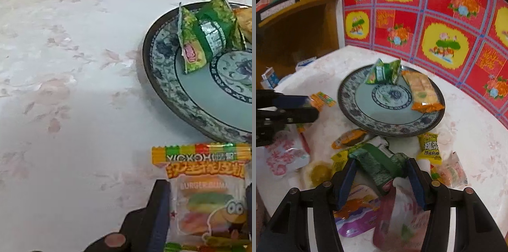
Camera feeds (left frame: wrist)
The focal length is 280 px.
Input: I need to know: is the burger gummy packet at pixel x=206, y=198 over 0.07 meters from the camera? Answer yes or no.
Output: Yes
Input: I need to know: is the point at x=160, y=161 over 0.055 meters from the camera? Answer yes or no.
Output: Yes
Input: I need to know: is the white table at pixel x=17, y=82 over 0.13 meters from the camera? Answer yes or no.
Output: Yes
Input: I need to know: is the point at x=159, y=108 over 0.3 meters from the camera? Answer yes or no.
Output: No
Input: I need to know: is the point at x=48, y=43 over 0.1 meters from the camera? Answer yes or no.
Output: Yes
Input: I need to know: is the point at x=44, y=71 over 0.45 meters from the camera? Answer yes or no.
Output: No
